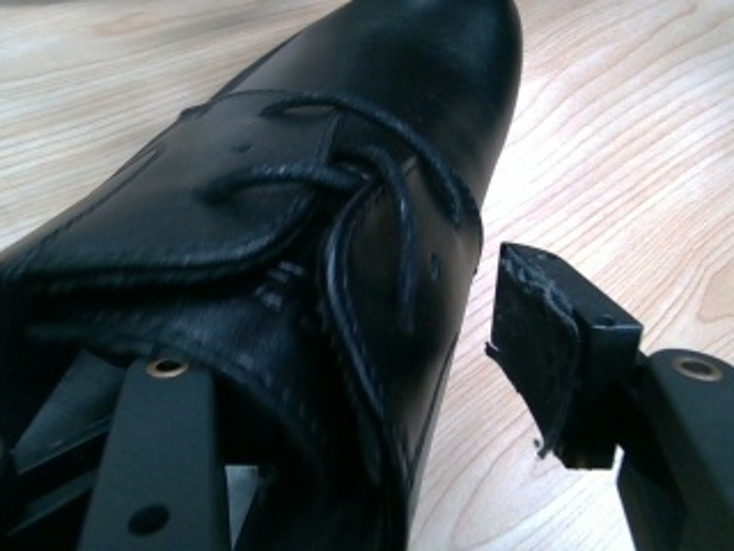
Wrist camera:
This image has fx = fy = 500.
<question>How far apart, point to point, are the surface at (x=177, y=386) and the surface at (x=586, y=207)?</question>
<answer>Approximately 201 mm</answer>
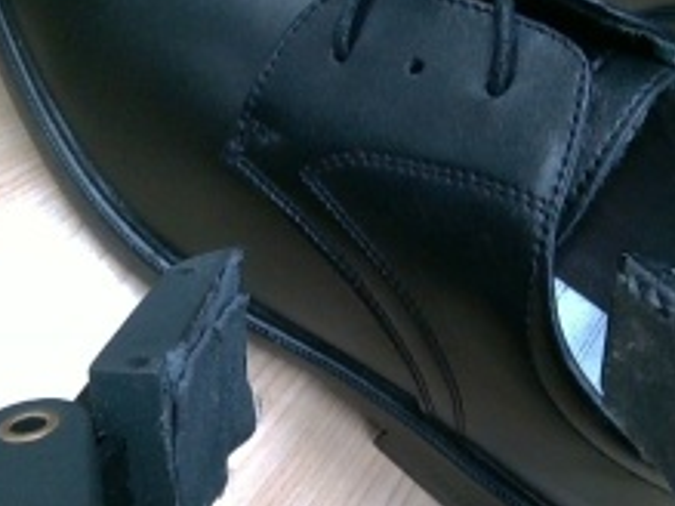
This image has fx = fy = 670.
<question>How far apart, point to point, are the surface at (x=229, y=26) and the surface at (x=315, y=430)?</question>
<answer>Approximately 108 mm</answer>
